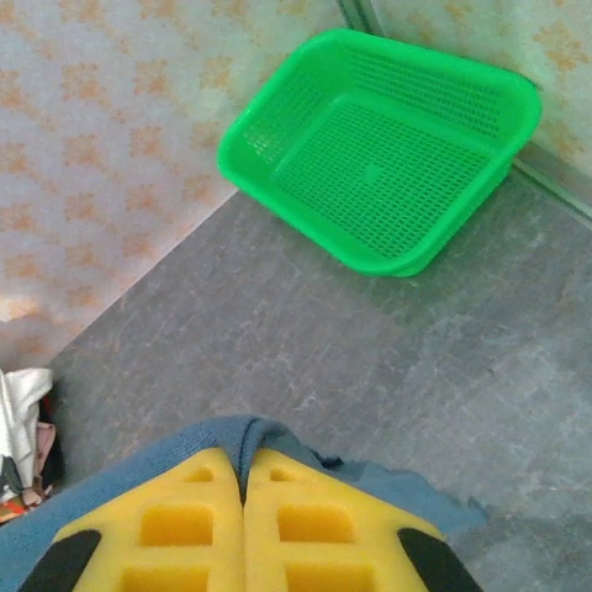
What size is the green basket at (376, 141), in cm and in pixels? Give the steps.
Physical size ≈ 26.3 cm
Edges: (307, 236), (438, 53)
Apparent size = √((438 − 307)² + (236 − 53)²) = 225 px
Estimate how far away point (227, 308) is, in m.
0.71
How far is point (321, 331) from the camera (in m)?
0.61
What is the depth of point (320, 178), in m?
0.71
